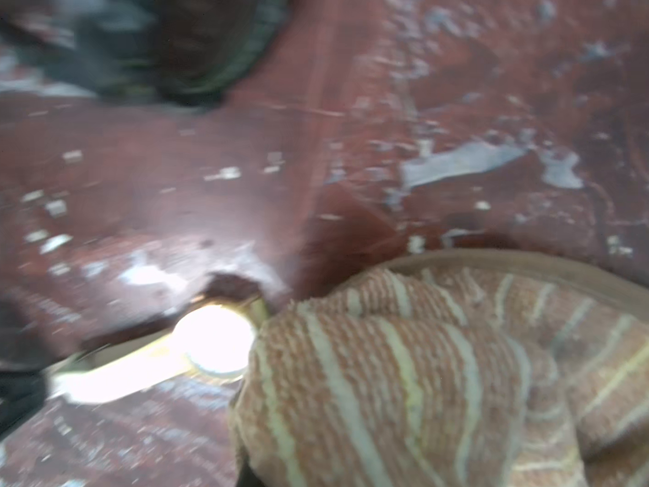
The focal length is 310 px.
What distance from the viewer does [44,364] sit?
13.0 cm

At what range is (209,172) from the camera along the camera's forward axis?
3.87 inches

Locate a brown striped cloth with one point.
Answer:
[424,365]

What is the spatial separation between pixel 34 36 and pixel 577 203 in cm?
17.3

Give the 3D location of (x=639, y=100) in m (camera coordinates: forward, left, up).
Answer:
(0.090, -0.081, 0.035)

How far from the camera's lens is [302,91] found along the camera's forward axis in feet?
0.295

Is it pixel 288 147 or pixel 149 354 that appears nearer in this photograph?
pixel 288 147

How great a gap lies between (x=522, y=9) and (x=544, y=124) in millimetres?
28

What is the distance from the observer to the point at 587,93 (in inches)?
3.53

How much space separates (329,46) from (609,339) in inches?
4.50

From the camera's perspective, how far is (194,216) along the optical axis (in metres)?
0.103

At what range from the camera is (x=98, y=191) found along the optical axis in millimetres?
101

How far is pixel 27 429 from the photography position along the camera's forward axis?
0.145 meters

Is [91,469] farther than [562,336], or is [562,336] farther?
[91,469]

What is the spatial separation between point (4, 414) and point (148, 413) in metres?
0.054

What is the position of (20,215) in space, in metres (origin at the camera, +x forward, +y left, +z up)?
(0.105, 0.118, 0.010)

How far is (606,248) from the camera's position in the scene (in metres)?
0.104
